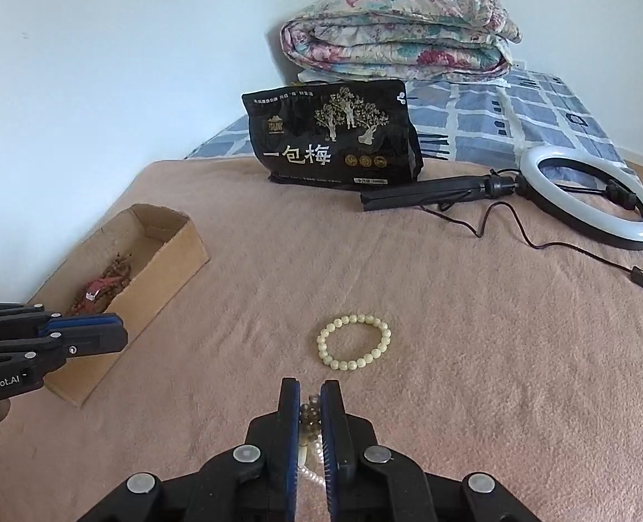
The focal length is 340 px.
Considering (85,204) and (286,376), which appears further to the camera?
(85,204)

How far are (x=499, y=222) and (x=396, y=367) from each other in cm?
23.1

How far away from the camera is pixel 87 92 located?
19.84 inches

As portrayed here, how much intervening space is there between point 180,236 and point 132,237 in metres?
0.169

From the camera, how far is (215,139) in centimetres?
80.2

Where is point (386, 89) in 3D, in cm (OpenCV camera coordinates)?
(7.7, -20.2, 35.7)

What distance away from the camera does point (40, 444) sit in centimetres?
24.1

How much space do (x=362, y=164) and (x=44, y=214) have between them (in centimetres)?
57.0

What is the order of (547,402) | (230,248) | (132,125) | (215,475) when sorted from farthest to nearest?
(132,125), (230,248), (547,402), (215,475)

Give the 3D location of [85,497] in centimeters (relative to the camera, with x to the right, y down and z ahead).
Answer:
(-21.9, 21.3, 19.9)

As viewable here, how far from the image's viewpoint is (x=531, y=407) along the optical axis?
0.210 m

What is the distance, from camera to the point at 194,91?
76.4 cm

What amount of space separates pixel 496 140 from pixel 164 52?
75.9 centimetres

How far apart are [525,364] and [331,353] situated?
0.170 m

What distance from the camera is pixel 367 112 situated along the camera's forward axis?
388 mm

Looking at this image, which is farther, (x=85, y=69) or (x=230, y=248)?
(x=85, y=69)

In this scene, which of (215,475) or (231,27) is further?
(231,27)

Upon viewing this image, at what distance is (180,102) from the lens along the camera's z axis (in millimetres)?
734

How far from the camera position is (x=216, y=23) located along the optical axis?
76.2 centimetres

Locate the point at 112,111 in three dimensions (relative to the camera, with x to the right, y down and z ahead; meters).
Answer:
(-0.432, -0.332, 0.571)

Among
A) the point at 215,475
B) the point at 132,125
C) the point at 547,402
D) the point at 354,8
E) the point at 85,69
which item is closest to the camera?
the point at 215,475

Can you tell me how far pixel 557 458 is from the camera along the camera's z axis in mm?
172

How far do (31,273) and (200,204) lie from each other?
36.4 centimetres
